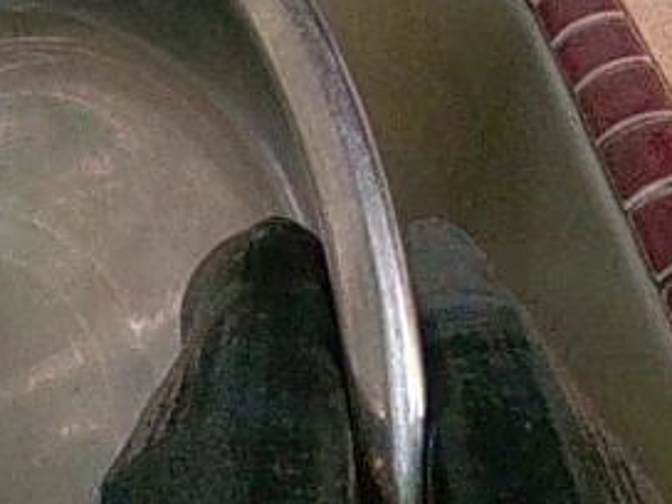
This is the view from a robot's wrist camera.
Camera-to-spot at column 547, row 149 range? -> 21.2 centimeters
Find out if the spot at column 401, row 357 is farther than 16 centimeters from the camera
Write 1 for yes and 0 for no. -> 0
How far is the spot at column 218, row 465 from me, looking through this camera? -> 6.1 centimeters
Of the two, the spot at column 468, row 478 and the spot at column 522, row 38, which is closest to the camera? -> the spot at column 468, row 478
Order the spot at column 443, row 403 and the spot at column 144, row 176 by distance to the camera: which is closest? -> the spot at column 443, row 403
what is distance between the spot at column 401, row 357 and the spot at column 468, row 478 -> 1.0 centimeters
